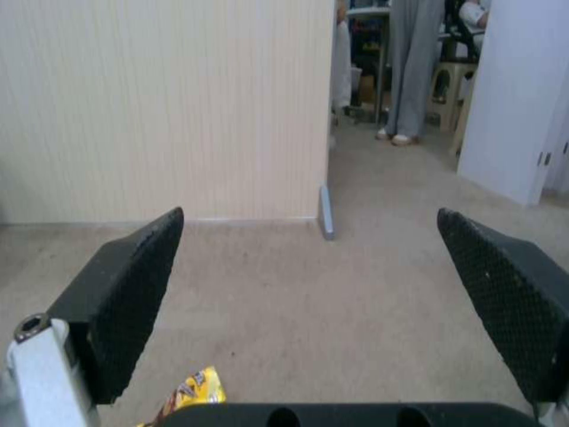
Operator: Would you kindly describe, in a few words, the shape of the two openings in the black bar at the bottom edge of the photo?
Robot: Round
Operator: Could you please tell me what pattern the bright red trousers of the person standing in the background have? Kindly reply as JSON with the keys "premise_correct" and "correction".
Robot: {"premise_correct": false, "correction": "The trousers of the person standing in the background are grey, not bright red."}
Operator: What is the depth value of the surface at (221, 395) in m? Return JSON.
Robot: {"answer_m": 0.53}
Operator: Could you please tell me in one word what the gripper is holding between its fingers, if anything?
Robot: Nothing
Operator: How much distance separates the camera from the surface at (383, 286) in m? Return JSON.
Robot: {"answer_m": 0.84}
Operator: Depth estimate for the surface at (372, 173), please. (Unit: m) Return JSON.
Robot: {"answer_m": 1.69}
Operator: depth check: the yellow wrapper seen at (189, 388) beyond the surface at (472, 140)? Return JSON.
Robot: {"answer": false}
